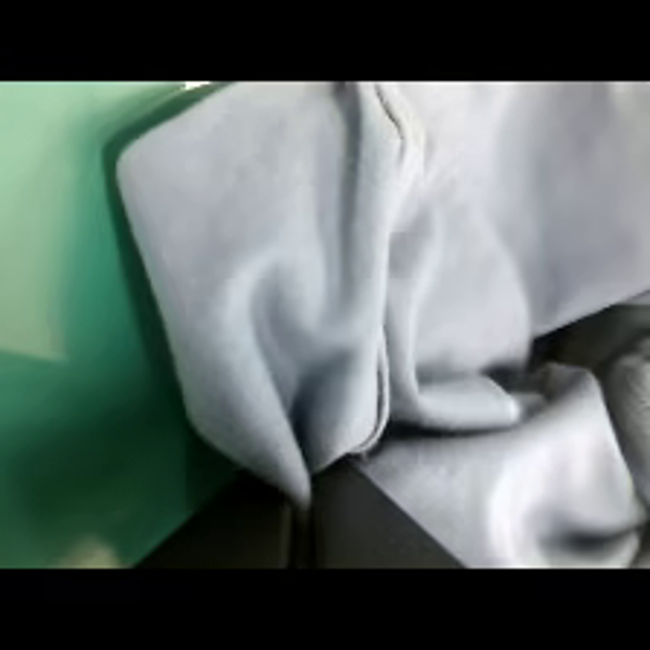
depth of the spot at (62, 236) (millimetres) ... 108
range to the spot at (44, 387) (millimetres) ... 111
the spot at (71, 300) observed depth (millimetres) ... 111
